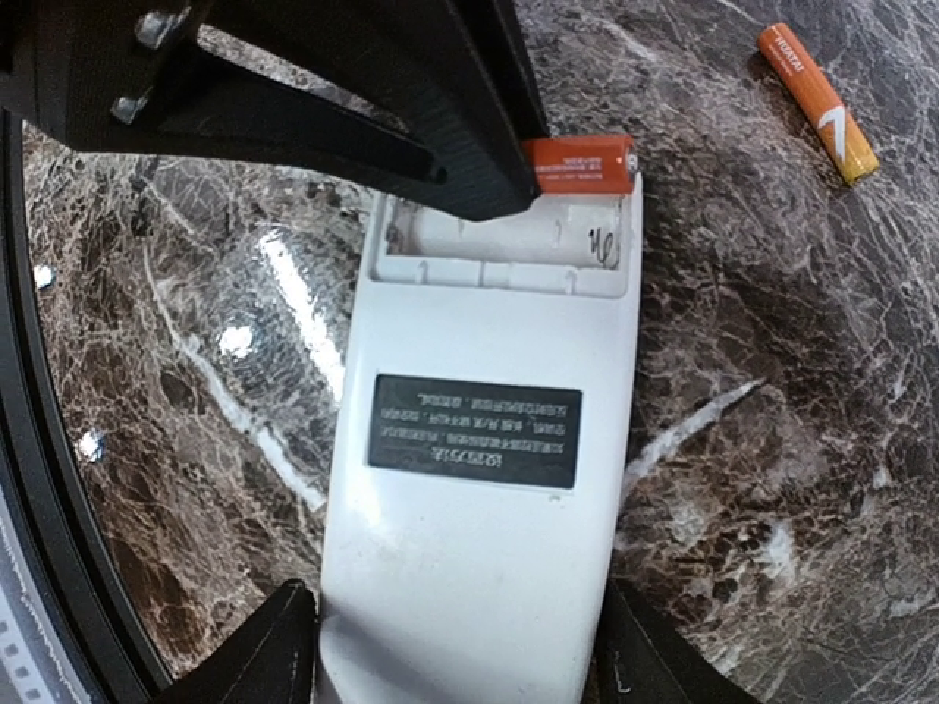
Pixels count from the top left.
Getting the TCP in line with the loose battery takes 8.4 centimetres right and 10.3 centimetres up.
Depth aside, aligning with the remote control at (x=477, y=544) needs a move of 0.3 centimetres right and 2.1 centimetres up.
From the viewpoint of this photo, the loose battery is 8.6 centimetres away.
